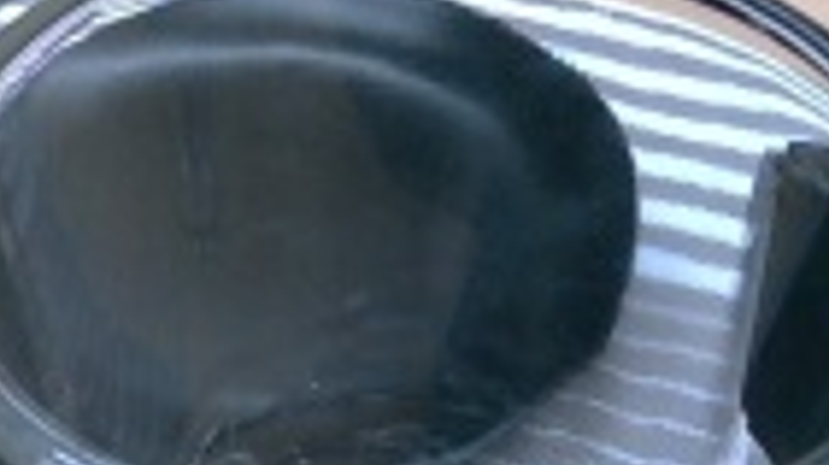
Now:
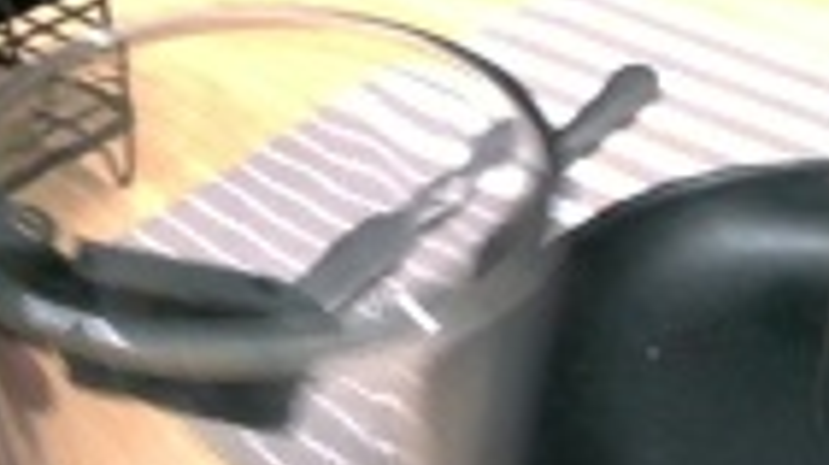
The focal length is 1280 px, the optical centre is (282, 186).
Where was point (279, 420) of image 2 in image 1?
moved
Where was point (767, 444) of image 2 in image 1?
hidden
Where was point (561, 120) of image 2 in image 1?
out of view
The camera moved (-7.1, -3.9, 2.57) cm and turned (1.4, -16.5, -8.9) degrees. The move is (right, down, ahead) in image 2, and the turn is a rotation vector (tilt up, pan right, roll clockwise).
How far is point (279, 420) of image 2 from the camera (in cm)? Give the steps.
In image 1: it moved, so can't triangulate
Depth ≈ 11.8 cm
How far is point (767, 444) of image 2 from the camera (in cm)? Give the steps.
In image 1: hidden, so can't triangulate
Depth ≈ 31.6 cm
